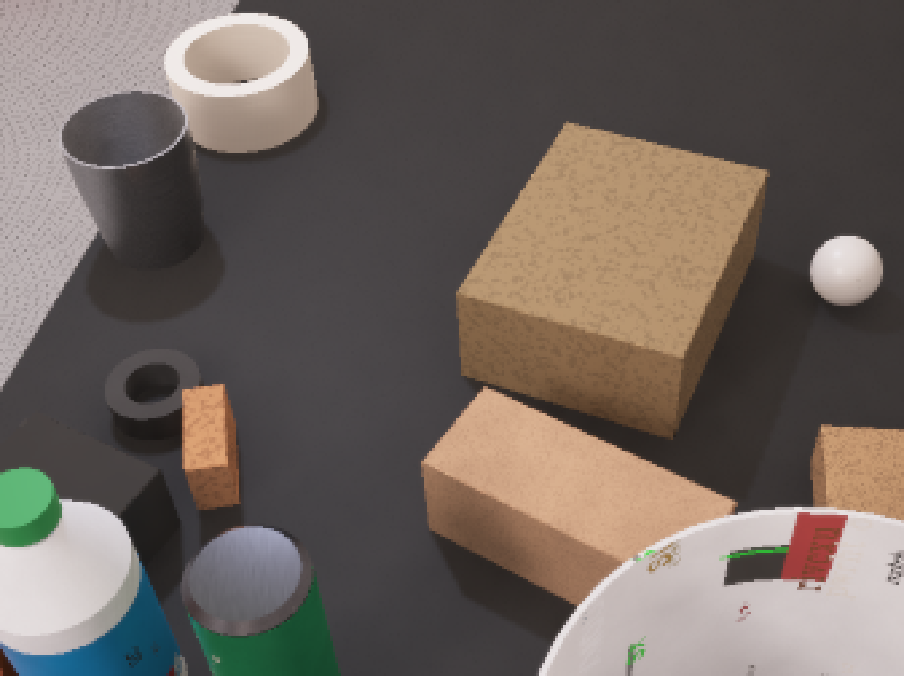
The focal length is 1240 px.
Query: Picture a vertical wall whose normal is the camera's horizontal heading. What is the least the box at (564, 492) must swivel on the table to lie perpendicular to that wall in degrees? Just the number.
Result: 53
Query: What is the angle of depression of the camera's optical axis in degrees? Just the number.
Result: 46
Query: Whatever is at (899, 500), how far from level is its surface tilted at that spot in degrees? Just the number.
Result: 0
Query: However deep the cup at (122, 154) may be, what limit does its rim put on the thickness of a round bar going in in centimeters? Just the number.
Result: 8
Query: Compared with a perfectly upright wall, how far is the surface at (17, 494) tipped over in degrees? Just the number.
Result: 90
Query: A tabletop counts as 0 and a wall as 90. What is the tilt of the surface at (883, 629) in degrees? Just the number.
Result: 89
